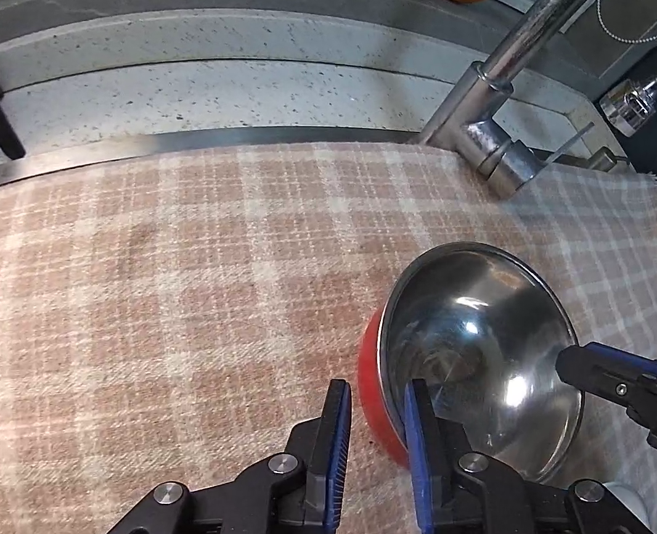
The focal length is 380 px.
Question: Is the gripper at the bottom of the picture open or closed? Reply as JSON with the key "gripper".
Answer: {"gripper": "open"}

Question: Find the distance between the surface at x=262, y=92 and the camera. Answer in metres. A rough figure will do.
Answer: 0.29

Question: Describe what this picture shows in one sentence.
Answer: A black and blue gripper reaches toward a shiny metal bowl with a red outside, tilted on a pink and white checked cloth, with a chrome tap behind it and another black gripper part at the right edge.

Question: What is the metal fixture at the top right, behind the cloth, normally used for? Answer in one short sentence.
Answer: It is normally used to turn water on and off and direct its flow.

